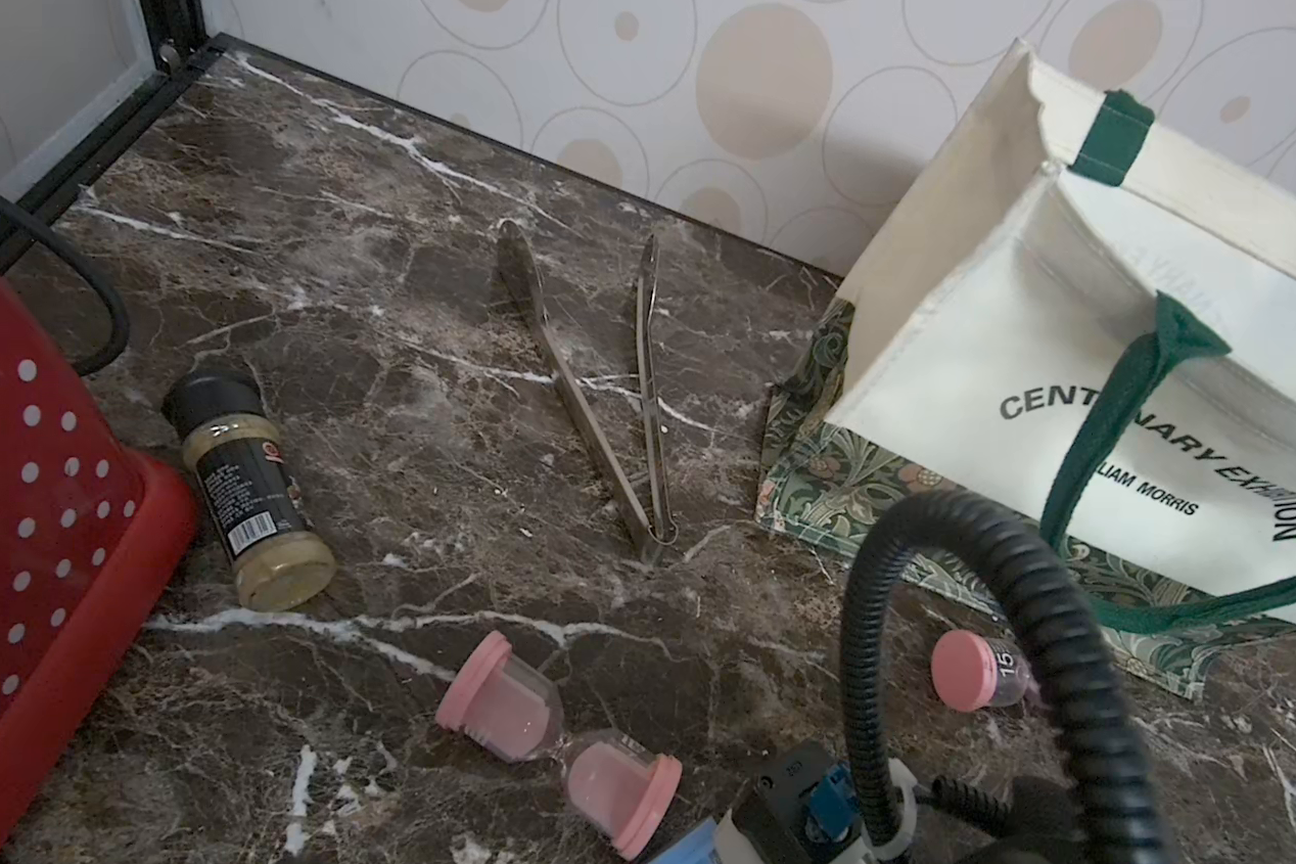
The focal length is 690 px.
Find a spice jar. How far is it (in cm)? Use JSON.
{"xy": [230, 452], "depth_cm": 30.4}
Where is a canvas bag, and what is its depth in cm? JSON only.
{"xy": [1137, 346], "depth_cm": 26.8}
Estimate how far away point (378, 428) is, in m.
0.378
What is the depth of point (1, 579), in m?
0.215
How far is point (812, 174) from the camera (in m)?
0.582
